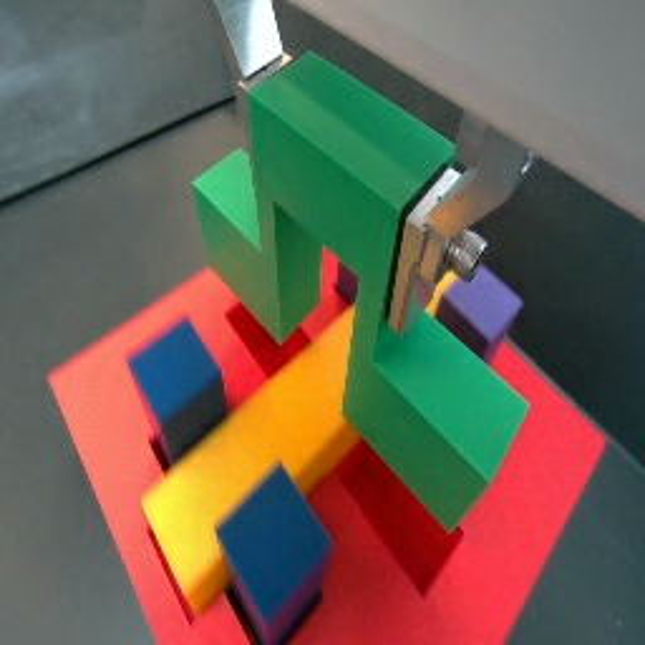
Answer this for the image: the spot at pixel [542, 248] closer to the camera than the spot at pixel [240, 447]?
no
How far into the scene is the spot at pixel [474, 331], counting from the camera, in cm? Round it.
roughly 19 cm
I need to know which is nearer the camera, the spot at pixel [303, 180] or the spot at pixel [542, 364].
the spot at pixel [303, 180]
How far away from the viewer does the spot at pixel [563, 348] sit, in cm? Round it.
roughly 30 cm
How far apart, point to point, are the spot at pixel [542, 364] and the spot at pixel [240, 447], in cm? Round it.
roughly 25 cm
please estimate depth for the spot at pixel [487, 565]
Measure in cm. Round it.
roughly 19 cm
